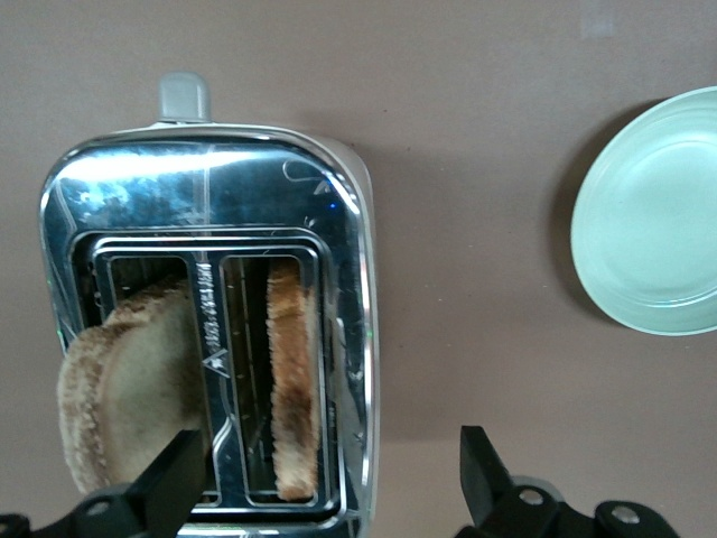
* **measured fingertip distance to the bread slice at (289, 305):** 63 millimeters
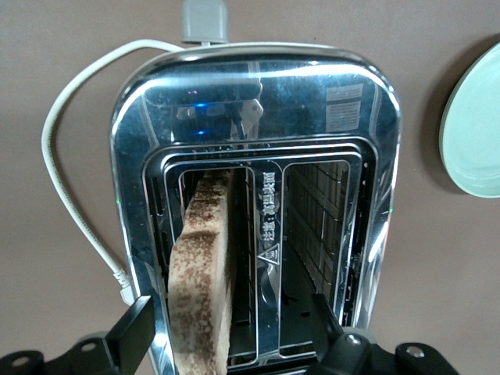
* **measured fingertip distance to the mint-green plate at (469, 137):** 365 millimeters
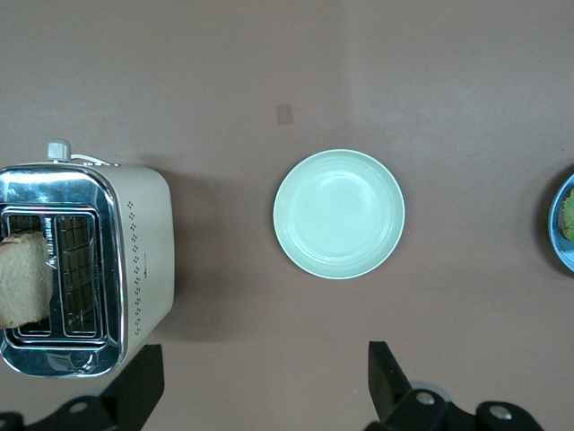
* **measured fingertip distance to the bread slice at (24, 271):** 348 millimeters
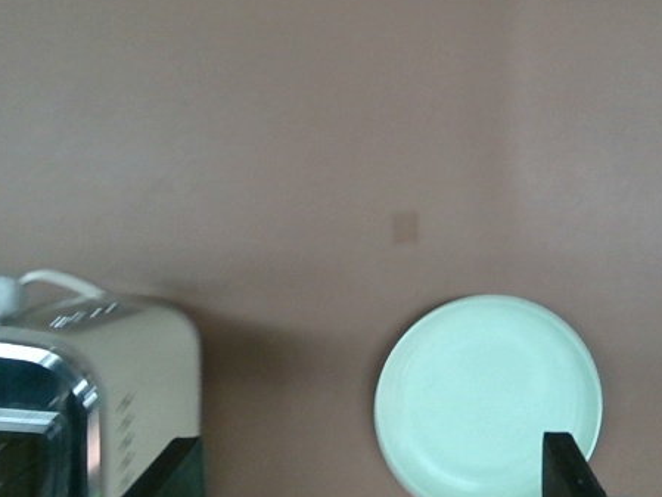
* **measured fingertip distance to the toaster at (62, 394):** 270 millimeters
